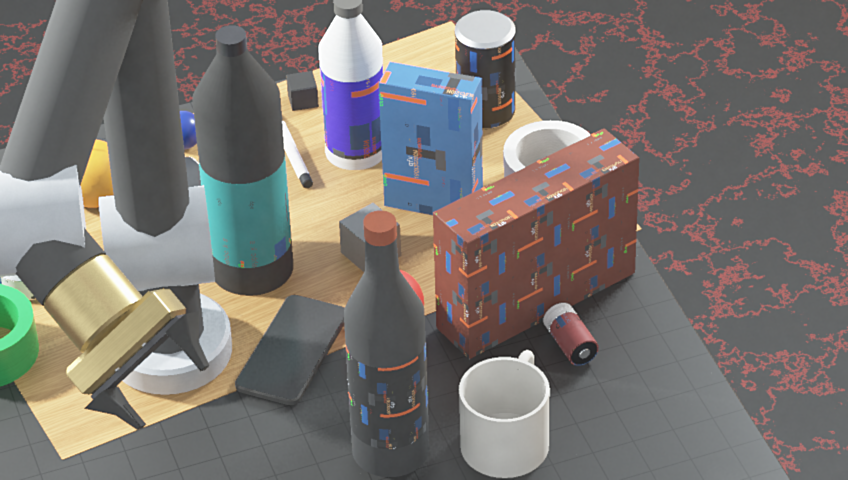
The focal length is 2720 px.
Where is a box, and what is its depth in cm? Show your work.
Location: (535, 242)
Endpoints: (435, 293), (637, 192)
Size in the image = sqrt((637 - 435)**2 + (293 - 192)**2) = 226 px
True size ~ 23.1 cm
Distance = focal length * true size / size in the image = 2720 * 23.1 / 226 = 278.0 cm
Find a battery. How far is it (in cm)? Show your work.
Location: (571, 334)
Endpoints: (552, 307), (589, 361)
Size in the image = sqrt((589 - 552)**2 + (361 - 307)**2) = 65 px
True size ~ 6.8 cm
Distance = focal length * true size / size in the image = 2720 * 6.8 / 65 = 284.6 cm
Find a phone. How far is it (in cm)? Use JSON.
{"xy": [291, 350], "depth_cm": 277.1}
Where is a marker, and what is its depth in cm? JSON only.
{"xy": [296, 159], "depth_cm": 298.5}
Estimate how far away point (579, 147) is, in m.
2.760
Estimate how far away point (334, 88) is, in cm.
291.7
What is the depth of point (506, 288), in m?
2.737
